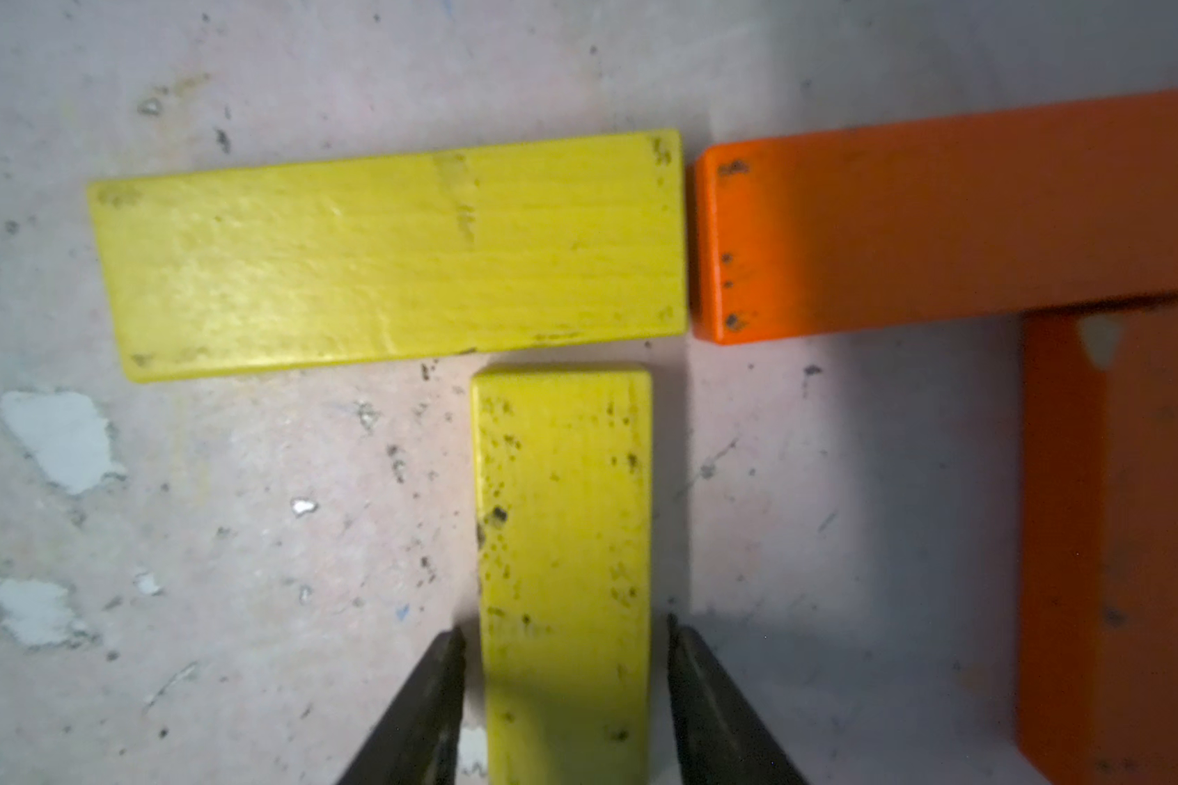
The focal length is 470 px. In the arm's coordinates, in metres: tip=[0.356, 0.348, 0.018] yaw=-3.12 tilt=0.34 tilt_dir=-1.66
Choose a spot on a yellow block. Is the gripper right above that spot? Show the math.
Yellow block: at (509, 247)
Going straight down, the gripper lands at: (557, 649)
Error right in the picture ≈ -0.008 m
Error up in the picture ≈ 0.072 m
Picture right, in the arm's axes = (cos(yaw), sin(yaw)) = (cos(-3.12), sin(-3.12)) = (-1.000, -0.022)
Picture up, in the arm's axes = (-sin(yaw), cos(yaw)) = (0.022, -1.000)
Move = error right × picture right + error up × picture up = -0.008 × (-1.000, -0.022) + 0.072 × (0.022, -1.000) = (0.010, -0.072) m
Goal = tip + move = (0.356, 0.348) + (0.010, -0.072) = (0.366, 0.276) m
Length of the move = √(0.010² + (-0.072)²) = 0.073 m
Lined up (within 0.02 m)? 0.073 ≥ 0.02, so no
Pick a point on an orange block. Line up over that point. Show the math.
Orange block: at (1048, 206)
Going straight down, the gripper lands at: (557, 649)
Error right in the picture ≈ 0.076 m
Error up in the picture ≈ 0.078 m
Picture right, in the arm's axes = (cos(yaw), sin(yaw)) = (cos(-3.12), sin(-3.12)) = (-1.000, -0.022)
Picture up, in the arm's axes = (-sin(yaw), cos(yaw)) = (0.022, -1.000)
Move = error right × picture right + error up × picture up = 0.076 × (-1.000, -0.022) + 0.078 × (0.022, -1.000) = (-0.074, -0.080) m
Goal = tip + move = (0.356, 0.348) + (-0.074, -0.080) = (0.282, 0.268) m
Length of the move = √((-0.074)² + (-0.080)²) = 0.109 m
Lined up before moving (within 0.02 m)? 0.109 ≥ 0.02, so no
